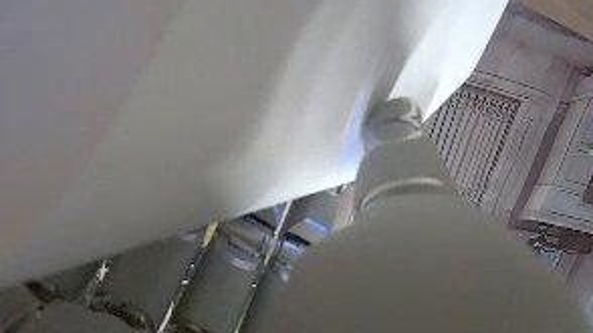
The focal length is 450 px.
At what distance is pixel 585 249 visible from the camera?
35.05 inches

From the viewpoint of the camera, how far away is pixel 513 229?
858 millimetres

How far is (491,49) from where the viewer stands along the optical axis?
0.784 meters

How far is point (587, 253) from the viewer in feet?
2.929

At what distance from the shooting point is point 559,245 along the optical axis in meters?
0.880

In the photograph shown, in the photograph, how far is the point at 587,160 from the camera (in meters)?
0.854
